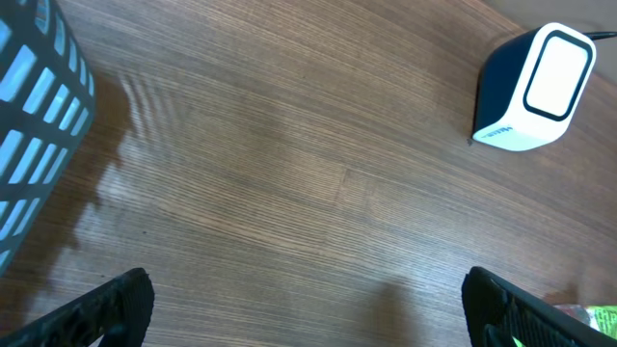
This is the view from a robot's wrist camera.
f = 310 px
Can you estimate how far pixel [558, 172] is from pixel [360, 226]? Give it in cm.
31.3 cm
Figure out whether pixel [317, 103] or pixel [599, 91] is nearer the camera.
pixel [317, 103]
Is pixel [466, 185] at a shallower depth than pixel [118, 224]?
nope
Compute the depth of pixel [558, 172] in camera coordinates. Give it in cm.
42.9 cm
